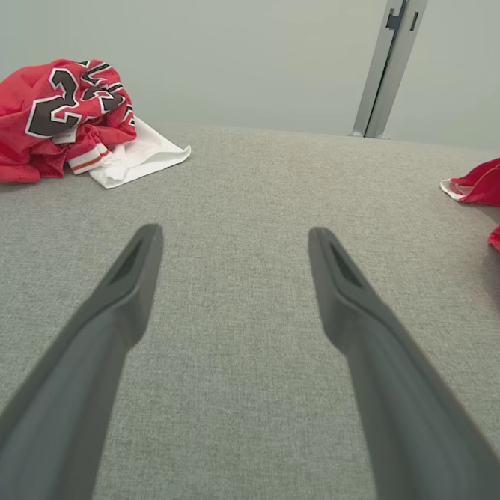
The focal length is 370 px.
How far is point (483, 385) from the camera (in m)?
0.219
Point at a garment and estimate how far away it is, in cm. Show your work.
Location: (56, 115)
Edges: (32, 67), (55, 176)
Apparent size = √((55 − 32)² + (176 − 67)²) = 111 px
Real size ≈ 10.4 cm
Distance from the camera = focal length × real size ÷ apparent size = 370 × 10.4 ÷ 111 = 34.7 cm
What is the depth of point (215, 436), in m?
0.194
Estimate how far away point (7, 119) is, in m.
0.314
